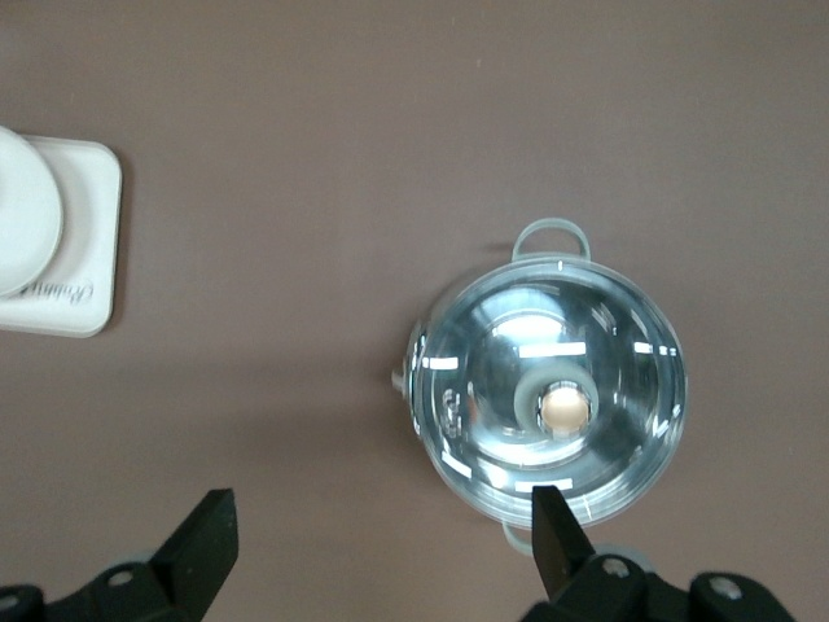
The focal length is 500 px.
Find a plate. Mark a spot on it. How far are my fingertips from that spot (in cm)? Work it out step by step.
Where the fingertips would meet: pixel (384, 495), depth ≈ 16.4 cm
Plate: pixel (30, 197), depth ≈ 57.7 cm
Forward = object depth - fingertip depth = 57.7 - 16.4 = 41.3 cm
Right of the fingertips ≈ -43.9 cm
Down from the fingertips ≈ -19.4 cm
Distance = sqrt(forward^2 + right^2 + down^2) = sqrt(41.3^2 + (-43.9)^2 + (-19.4)^2) = 63.3 cm
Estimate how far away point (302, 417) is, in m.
0.59
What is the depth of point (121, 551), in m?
0.61
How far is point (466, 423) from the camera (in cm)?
50.4
